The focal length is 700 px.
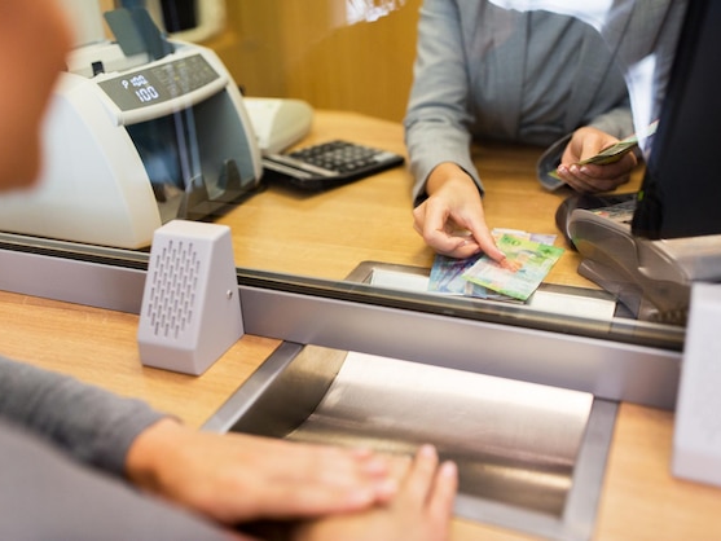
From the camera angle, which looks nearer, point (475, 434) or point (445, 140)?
point (475, 434)

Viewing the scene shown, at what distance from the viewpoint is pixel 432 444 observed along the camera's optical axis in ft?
2.42

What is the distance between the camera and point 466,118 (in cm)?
117

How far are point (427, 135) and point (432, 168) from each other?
4.4 inches

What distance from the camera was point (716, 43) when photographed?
571 millimetres

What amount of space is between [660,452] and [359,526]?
0.28 m

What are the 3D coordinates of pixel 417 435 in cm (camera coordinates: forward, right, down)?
(75, 6, 18)

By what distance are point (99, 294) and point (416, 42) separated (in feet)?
1.99

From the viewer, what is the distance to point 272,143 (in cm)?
122

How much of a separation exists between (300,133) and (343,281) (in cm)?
57

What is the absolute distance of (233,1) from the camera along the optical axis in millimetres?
1230

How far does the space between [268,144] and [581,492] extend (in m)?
0.83

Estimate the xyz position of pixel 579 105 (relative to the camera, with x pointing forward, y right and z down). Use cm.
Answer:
(98, 31, -23)

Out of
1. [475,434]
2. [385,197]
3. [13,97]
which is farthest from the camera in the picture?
[385,197]

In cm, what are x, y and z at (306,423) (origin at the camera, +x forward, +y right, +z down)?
(79, -6, 17)

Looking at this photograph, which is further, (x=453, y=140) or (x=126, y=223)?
(x=453, y=140)

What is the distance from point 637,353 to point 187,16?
885 mm

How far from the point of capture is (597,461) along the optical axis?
60 centimetres

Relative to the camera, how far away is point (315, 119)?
53.2 inches

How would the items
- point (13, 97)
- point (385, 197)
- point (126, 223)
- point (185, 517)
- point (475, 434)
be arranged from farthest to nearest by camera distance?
point (385, 197)
point (126, 223)
point (475, 434)
point (13, 97)
point (185, 517)

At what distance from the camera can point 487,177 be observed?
1032 millimetres

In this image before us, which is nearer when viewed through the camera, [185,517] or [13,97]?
[185,517]

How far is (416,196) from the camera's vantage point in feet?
3.36
